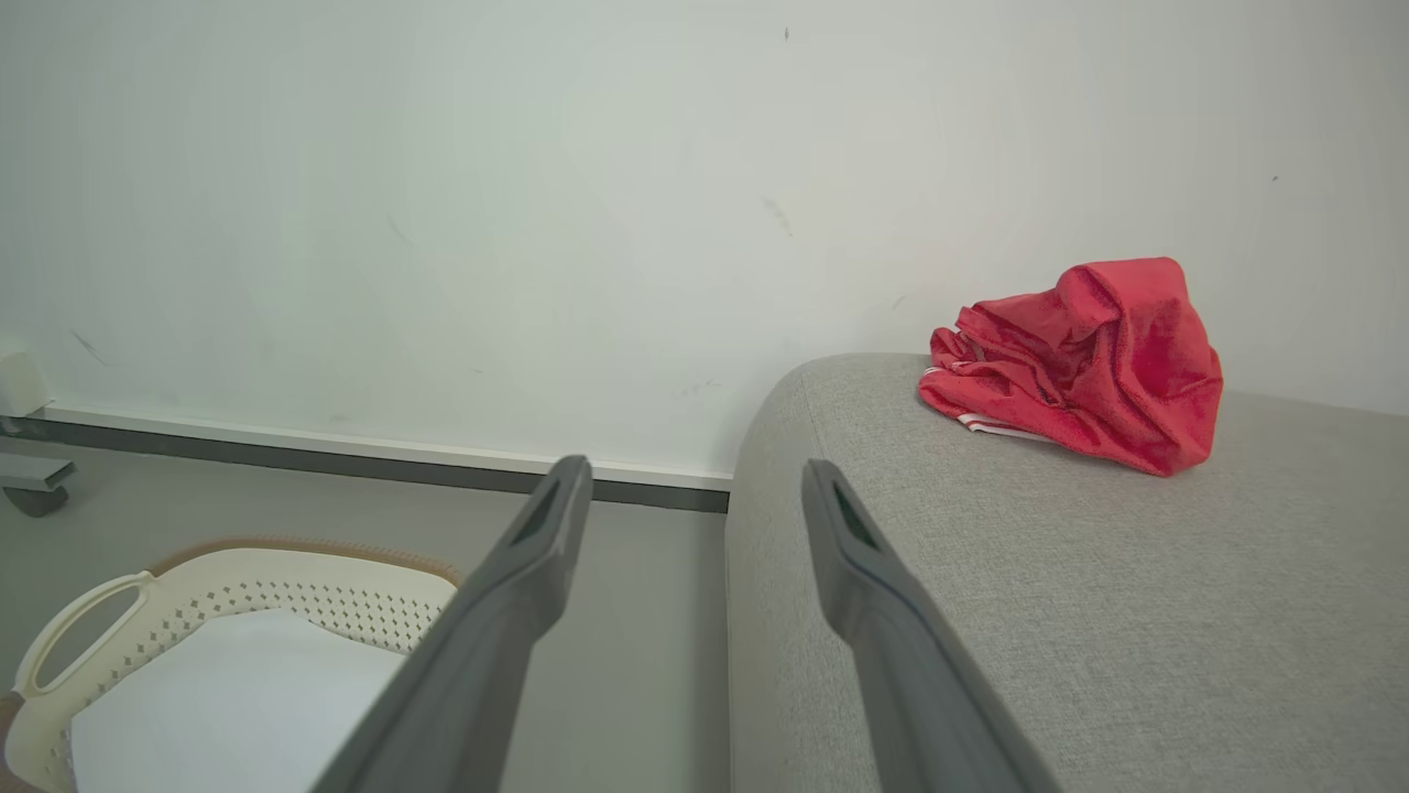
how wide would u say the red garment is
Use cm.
11.2cm
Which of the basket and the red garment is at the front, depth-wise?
The red garment
